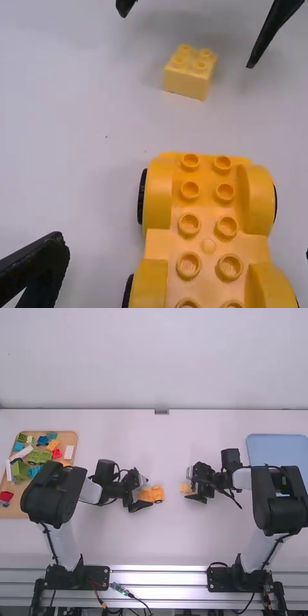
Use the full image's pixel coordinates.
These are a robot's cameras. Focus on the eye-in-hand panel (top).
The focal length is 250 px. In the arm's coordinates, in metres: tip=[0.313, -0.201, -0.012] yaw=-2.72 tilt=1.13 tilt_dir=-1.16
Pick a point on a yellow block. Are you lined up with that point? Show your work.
Yellow block: pixel (190, 72)
Going straight down, the gripper lands at: (186, 251)
Gap right in the image ≈ 0.004 m
Gap up in the image ≈ 0.119 m
Image right, in the arm's axes = (cos(yaw), sin(yaw)) = (cos(-2.72), sin(-2.72)) = (-0.912, -0.409)
Image up, in the arm's axes = (-sin(yaw), cos(yaw)) = (0.409, -0.912)
Move = gap right × image right + gap up × image up = 0.004 × (-0.912, -0.409) + 0.119 × (0.409, -0.912) = (0.045, -0.110) m
New position = tip + move = (0.313, -0.201) + (0.045, -0.110) = (0.358, -0.311) m
Length of the move = √(0.045² + (-0.110)²) = 0.119 m
Lined up (within 0.02 m)? 0.119 ≥ 0.02, so no
